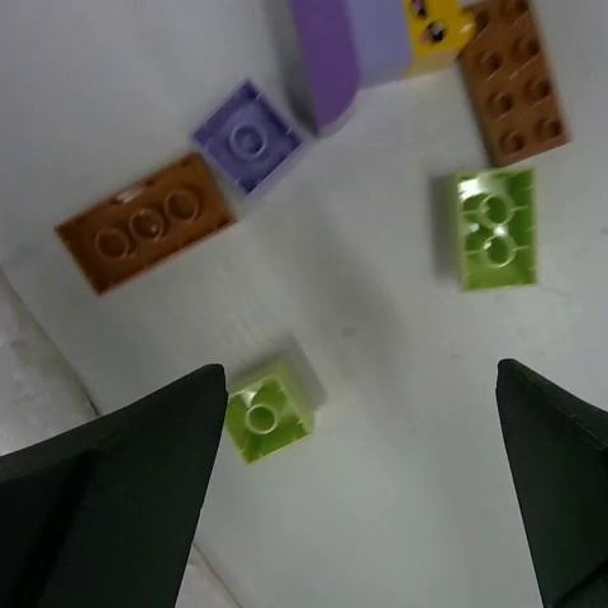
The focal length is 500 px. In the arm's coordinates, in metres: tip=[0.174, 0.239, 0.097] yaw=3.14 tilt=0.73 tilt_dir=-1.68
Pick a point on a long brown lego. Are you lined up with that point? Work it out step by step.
Long brown lego: at (175, 208)
Spot straight below the gripper: (351, 326)
Gap right in the image ≈ -0.070 m
Gap up in the image ≈ 0.052 m
Image right, in the arm's axes = (cos(yaw), sin(yaw)) = (cos(3.14), sin(3.14)) = (-1.000, 0.002)
Image up, in the arm's axes = (-sin(yaw), cos(yaw)) = (-0.002, -1.000)
Move = gap right · image right + gap up · image up = -0.070 · (-1.000, 0.002) + 0.052 · (-0.002, -1.000) = (0.070, -0.052) m
Goal = tip + move = (0.174, 0.239) + (0.070, -0.052) = (0.244, 0.187) m
Distance to move = √(0.070² + (-0.052)²) = 0.087 m
Lined up (within 0.02 m)? 0.087 ≥ 0.02, so no
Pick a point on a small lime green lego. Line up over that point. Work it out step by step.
Small lime green lego: at (270, 414)
Spot straight below the gripper: (351, 326)
Gap right in the image ≈ -0.036 m
Gap up in the image ≈ -0.035 m
Image right, in the arm's axes = (cos(yaw), sin(yaw)) = (cos(3.14), sin(3.14)) = (-1.000, 0.002)
Image up, in the arm's axes = (-sin(yaw), cos(yaw)) = (-0.002, -1.000)
Move = gap right · image right + gap up · image up = -0.036 · (-1.000, 0.002) + (-0.035) · (-0.002, -1.000) = (0.036, 0.035) m
Goal = tip + move = (0.174, 0.239) + (0.036, 0.035) = (0.210, 0.274) m
Distance to move = √(0.036² + 0.035²) = 0.050 m
Lined up before moving (within 0.02 m)? 0.050 ≥ 0.02, so no
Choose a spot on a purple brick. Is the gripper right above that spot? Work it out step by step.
Purple brick: at (245, 136)
Spot straight below the gripper: (351, 326)
Gap right in the image ≈ -0.039 m
Gap up in the image ≈ 0.077 m
Image right, in the arm's axes = (cos(yaw), sin(yaw)) = (cos(3.14), sin(3.14)) = (-1.000, 0.002)
Image up, in the arm's axes = (-sin(yaw), cos(yaw)) = (-0.002, -1.000)
Move = gap right · image right + gap up · image up = -0.039 · (-1.000, 0.002) + 0.077 · (-0.002, -1.000) = (0.039, -0.077) m
Goal = tip + move = (0.174, 0.239) + (0.039, -0.077) = (0.213, 0.162) m
Distance to move = √(0.039² + (-0.077)²) = 0.086 m
Lined up (within 0.02 m)? 0.086 ≥ 0.02, so no
